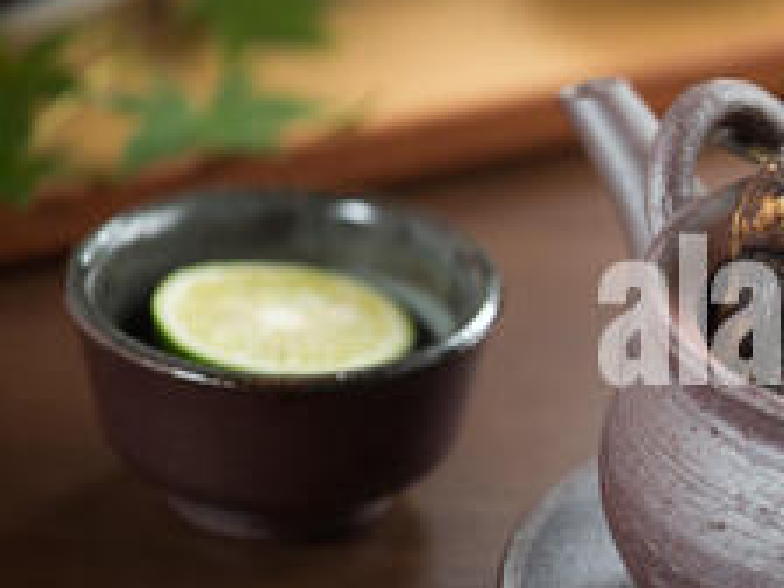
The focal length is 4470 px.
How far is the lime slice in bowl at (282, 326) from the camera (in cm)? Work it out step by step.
Endpoints: (150, 318), (414, 320)
Real size ≈ 4.1 cm
Apparent size = √((414 - 150)² + (320 - 318)²) = 264 px
Depth = focal length × real size / apparent size = 4470 × 4.1 / 264 = 69.4 cm
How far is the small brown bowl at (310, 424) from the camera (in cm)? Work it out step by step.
Endpoints: (65, 302), (503, 302)
Real size ≈ 6.6 cm
Apparent size = 503 - 65 = 438 px
Depth = focal length × real size / apparent size = 4470 × 6.6 / 438 = 67.4 cm
